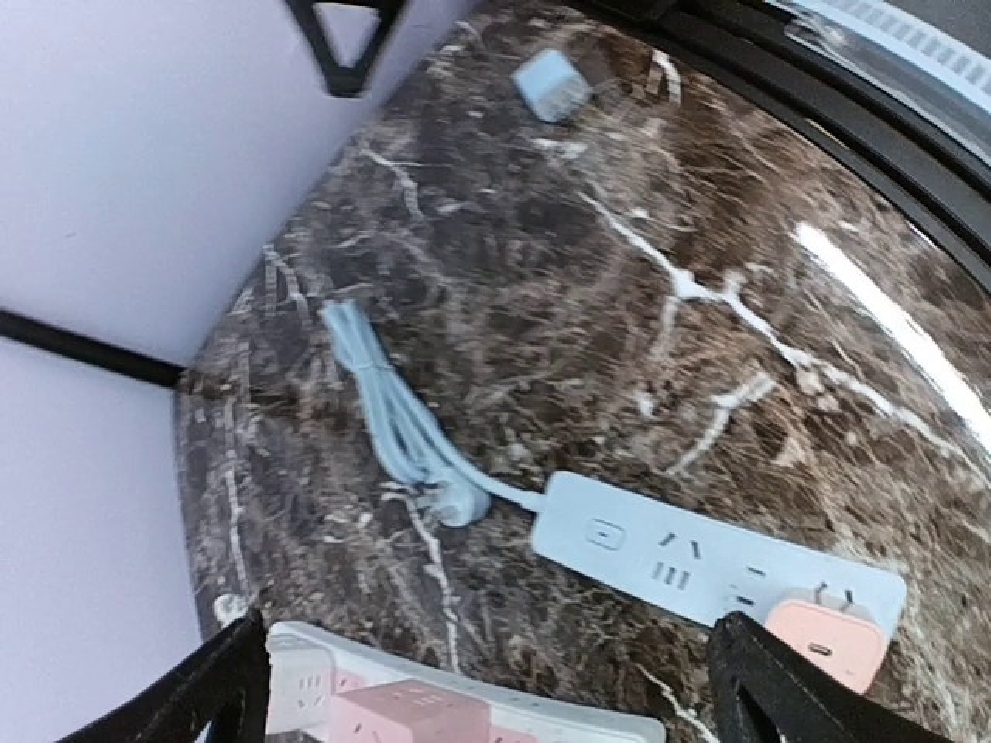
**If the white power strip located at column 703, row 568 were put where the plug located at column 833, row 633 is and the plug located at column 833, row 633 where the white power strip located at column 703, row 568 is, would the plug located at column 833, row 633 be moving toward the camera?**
No.

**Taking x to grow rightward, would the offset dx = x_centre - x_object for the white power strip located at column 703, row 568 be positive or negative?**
Negative.

